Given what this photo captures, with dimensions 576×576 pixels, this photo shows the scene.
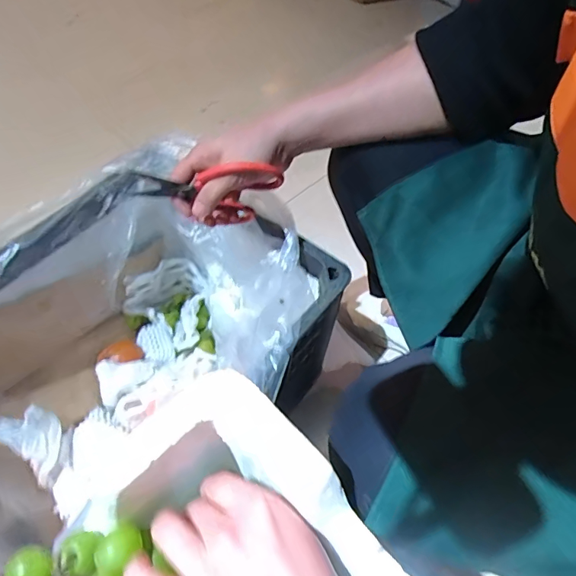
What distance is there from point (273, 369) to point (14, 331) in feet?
1.098

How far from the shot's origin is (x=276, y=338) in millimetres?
460

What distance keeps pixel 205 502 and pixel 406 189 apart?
327mm

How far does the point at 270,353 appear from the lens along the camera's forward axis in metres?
0.454

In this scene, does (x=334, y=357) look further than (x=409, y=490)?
Yes

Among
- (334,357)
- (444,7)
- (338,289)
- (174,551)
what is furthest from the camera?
(444,7)

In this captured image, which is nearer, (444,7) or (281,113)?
(281,113)

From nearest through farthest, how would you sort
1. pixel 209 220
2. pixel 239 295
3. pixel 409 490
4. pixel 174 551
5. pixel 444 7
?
1. pixel 174 551
2. pixel 409 490
3. pixel 209 220
4. pixel 239 295
5. pixel 444 7

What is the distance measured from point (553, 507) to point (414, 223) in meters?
0.262

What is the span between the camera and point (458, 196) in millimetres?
427

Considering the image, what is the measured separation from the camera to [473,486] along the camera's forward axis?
0.853 ft

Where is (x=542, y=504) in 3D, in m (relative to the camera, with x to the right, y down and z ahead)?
(0.148, 0.126, 0.257)

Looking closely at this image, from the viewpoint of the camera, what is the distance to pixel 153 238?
0.673 meters

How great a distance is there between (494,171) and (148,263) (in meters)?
0.501

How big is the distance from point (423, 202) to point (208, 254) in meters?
0.305

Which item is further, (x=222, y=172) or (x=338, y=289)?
(x=338, y=289)

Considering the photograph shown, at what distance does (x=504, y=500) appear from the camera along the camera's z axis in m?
0.257

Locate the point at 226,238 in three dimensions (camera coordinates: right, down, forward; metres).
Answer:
(-0.082, -0.066, 0.588)

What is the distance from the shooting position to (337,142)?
426 millimetres

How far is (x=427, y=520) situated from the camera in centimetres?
26.7

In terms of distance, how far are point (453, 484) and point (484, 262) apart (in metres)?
0.229

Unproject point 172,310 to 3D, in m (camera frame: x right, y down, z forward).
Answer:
(-0.191, 0.037, 0.729)

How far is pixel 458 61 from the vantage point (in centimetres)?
38.6
